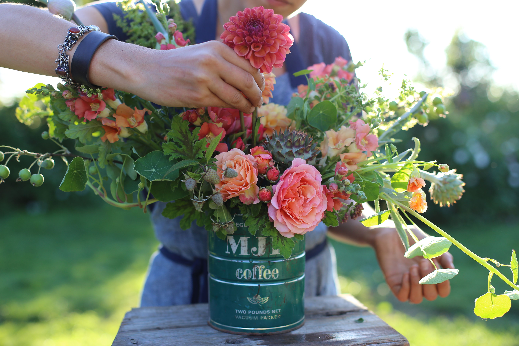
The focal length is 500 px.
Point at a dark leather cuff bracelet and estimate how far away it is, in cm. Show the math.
Pixel: (86, 57)
Opposite edges: (77, 83), (97, 31)
Span in pixels = √((97 - 77)² + (83 - 31)²) = 56 px
True span ≈ 6.6 cm
Depth = focal length · true span / span in pixels = 500 · 6.6 / 56 = 58.9 cm
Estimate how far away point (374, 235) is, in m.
0.87
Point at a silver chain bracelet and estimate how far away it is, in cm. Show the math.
Pixel: (68, 46)
Opposite edges: (61, 79), (79, 25)
Span in pixels = √((79 - 61)² + (79 - 25)²) = 57 px
True span ≈ 6.7 cm
Depth = focal length · true span / span in pixels = 500 · 6.7 / 57 = 58.8 cm
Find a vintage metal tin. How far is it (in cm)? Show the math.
Pixel: (255, 285)
Opposite edges: (213, 232), (285, 331)
Span in pixels = √((285 - 213)² + (331 - 232)²) = 122 px
True span ≈ 16.4 cm
Depth = focal length · true span / span in pixels = 500 · 16.4 / 122 = 67.2 cm
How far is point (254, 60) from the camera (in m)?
0.58
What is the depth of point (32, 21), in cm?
60.2
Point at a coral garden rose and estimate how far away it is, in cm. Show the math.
Pixel: (297, 200)
Opposite edges: (290, 236), (303, 160)
Span in pixels = √((303 - 290)² + (236 - 160)²) = 77 px
True span ≈ 9.2 cm
Depth = focal length · true span / span in pixels = 500 · 9.2 / 77 = 59.7 cm
